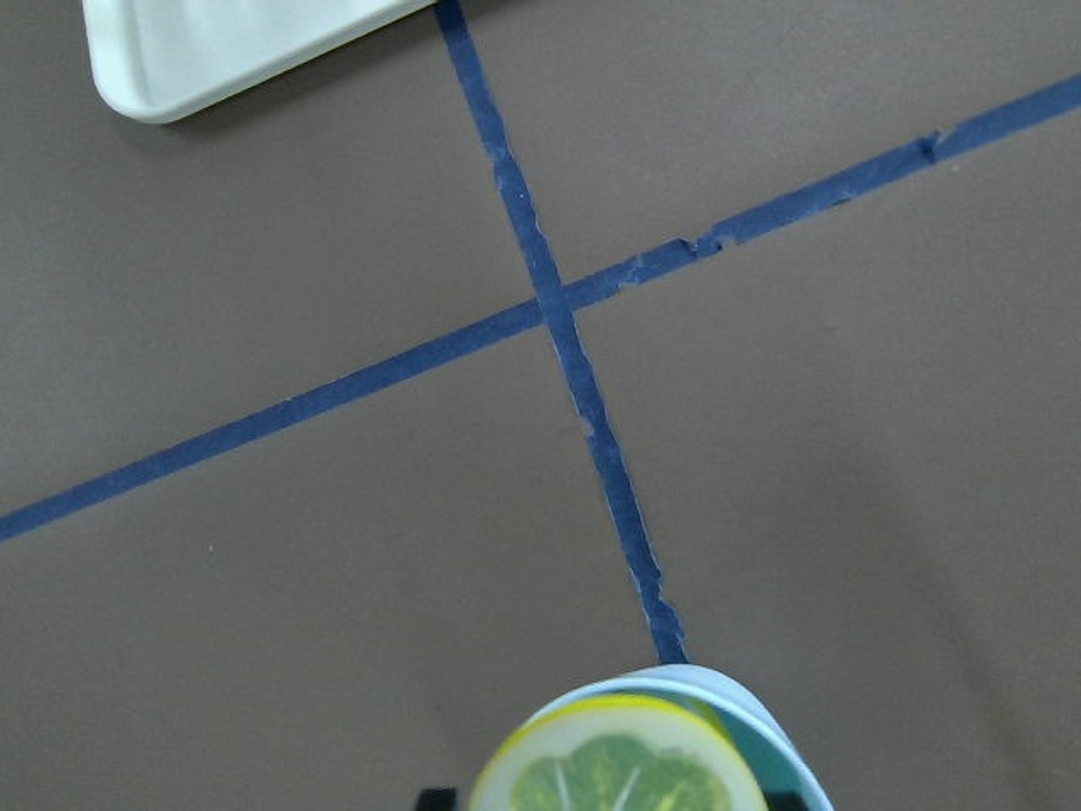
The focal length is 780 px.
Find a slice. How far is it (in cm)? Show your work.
Location: (605, 752)
Edge pixels: (497, 752), (737, 752)
Span in the image = 737 - 497 = 240 px
Actual span ~ 4.3 cm
Depth = focal length * actual span / span in the image = 780 * 4.3 / 240 = 14.0 cm
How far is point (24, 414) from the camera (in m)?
0.322
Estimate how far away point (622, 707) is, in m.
0.141
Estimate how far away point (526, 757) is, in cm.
14.1
